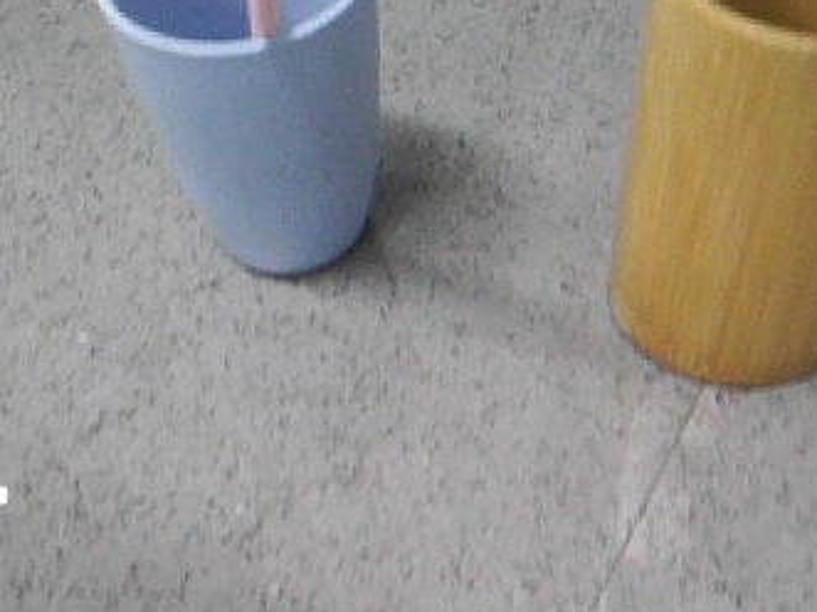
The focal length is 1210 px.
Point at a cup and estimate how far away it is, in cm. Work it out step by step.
Position in the image: (267, 124)
Edges: (131, 82), (376, 75)
Size in pixels = √((376 − 131)² + (82 − 75)²) = 245 px
Actual size ≈ 6.9 cm
Distance from the camera = focal length × actual size / size in pixels = 1210 × 6.9 / 245 = 34.1 cm
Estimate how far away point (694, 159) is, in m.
0.314
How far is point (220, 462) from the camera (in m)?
0.374
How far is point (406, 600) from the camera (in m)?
0.344
